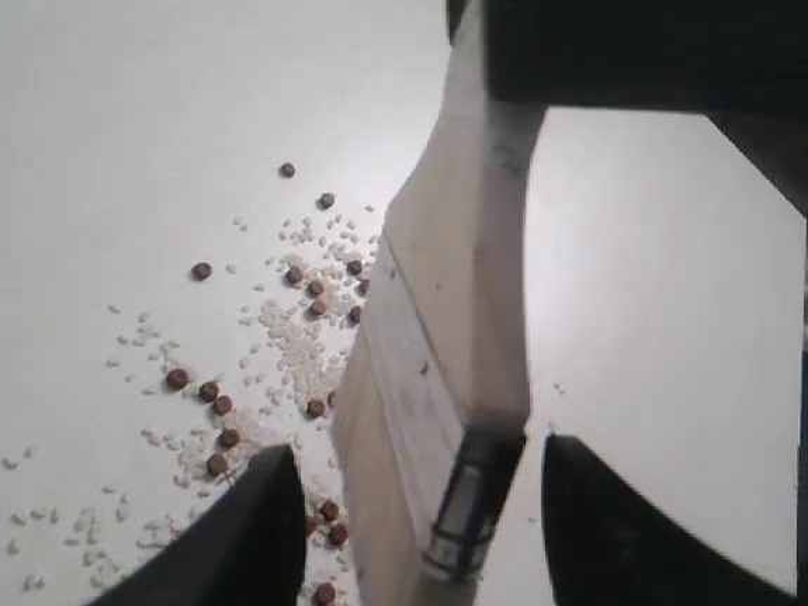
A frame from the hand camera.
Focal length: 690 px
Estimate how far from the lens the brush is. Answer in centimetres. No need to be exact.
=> 12
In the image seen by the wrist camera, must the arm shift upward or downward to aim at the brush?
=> up
